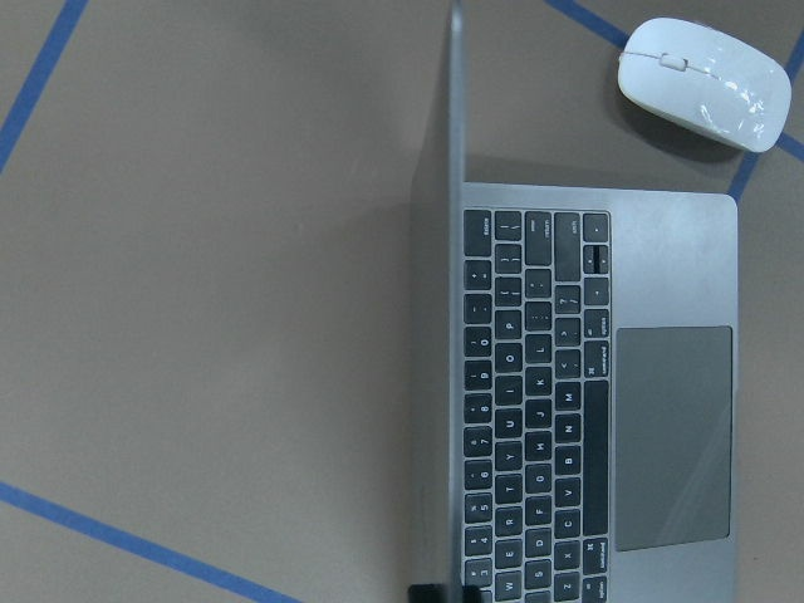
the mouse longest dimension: 10.9 centimeters.
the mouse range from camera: 34.8 centimeters.
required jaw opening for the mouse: 6.0 centimeters.
